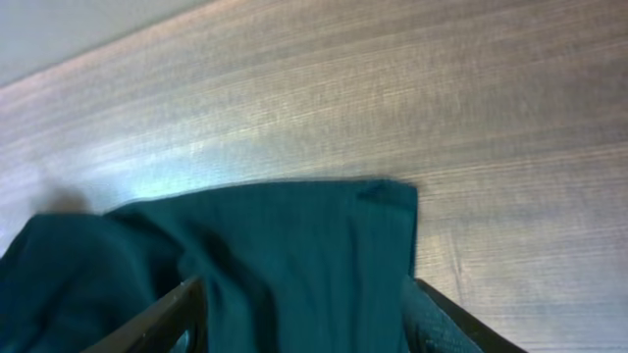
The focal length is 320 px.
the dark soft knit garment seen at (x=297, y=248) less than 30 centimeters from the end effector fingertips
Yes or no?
Yes.
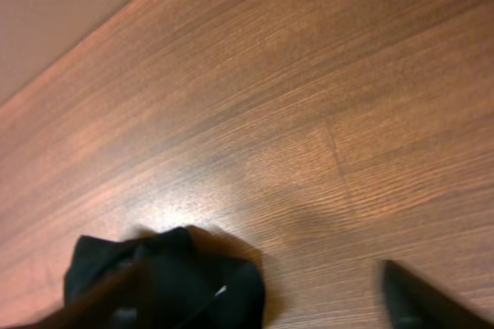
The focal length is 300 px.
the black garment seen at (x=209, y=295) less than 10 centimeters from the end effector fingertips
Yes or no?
No.
